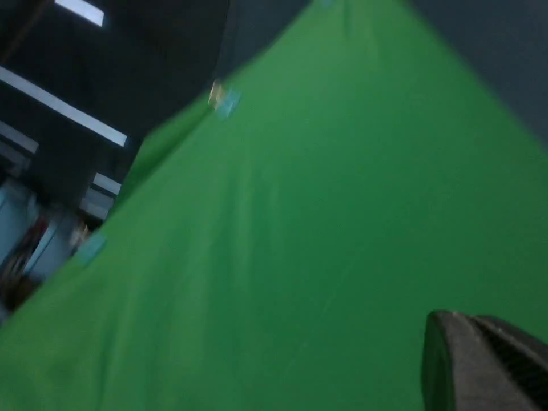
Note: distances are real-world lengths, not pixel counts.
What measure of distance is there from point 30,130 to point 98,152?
0.33 m

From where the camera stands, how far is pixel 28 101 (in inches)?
100.21

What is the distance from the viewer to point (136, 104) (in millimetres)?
2666

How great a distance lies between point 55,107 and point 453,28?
2037 millimetres

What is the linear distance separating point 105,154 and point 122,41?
0.55 m

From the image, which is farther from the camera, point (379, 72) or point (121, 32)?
point (121, 32)

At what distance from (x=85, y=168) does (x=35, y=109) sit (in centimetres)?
36.6

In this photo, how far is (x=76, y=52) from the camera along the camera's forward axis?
8.239 feet

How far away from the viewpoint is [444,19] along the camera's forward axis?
117.0 cm

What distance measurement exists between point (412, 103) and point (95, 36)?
7.128 ft

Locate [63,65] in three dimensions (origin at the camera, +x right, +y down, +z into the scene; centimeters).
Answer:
(-104.1, -69.4, 257.5)

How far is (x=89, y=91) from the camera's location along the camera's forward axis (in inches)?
105.15

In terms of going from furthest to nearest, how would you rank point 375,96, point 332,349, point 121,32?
point 121,32, point 375,96, point 332,349

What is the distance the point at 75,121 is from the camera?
255.8 centimetres

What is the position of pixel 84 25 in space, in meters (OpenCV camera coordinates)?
(-0.875, -0.831, 2.402)

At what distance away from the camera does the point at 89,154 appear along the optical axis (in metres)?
2.58

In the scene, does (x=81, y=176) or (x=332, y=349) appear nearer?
(x=332, y=349)

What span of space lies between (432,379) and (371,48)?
0.58 meters

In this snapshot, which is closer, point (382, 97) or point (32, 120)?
point (382, 97)

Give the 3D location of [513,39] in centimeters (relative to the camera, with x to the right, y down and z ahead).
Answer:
(53.4, -37.0, 116.0)

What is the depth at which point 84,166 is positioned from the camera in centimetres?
257.9

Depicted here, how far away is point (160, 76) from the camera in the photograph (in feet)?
8.22

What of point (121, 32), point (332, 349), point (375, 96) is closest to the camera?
point (332, 349)
